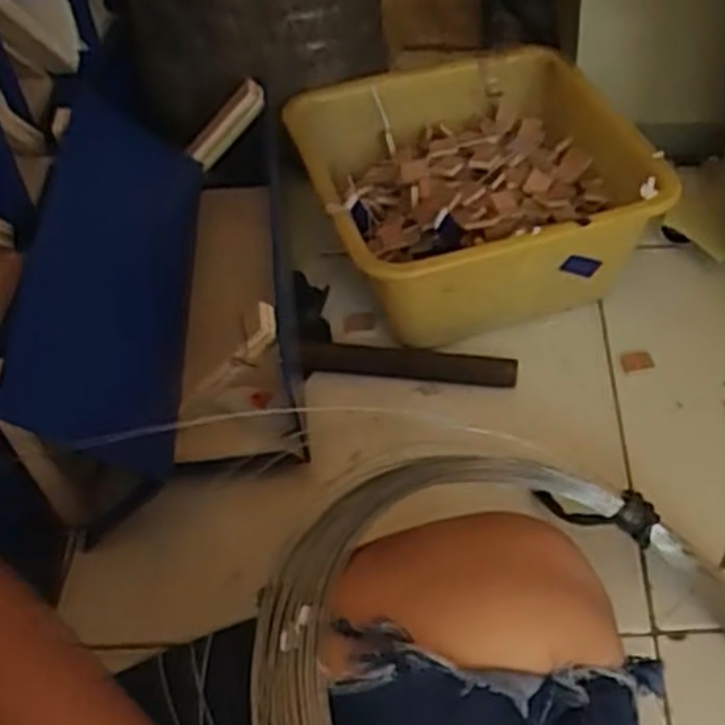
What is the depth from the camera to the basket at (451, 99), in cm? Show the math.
Edge pixels: (335, 233), (648, 140)
Physical size across the line of sight ≈ 28.9 cm
Size in pixels = √((648 − 335)² + (233 − 140)²) = 327 px
Focal length ≈ 900 px
Depth = focal length × physical size ÷ size in pixels = 900 × 28.9 ÷ 327 = 79.5 cm
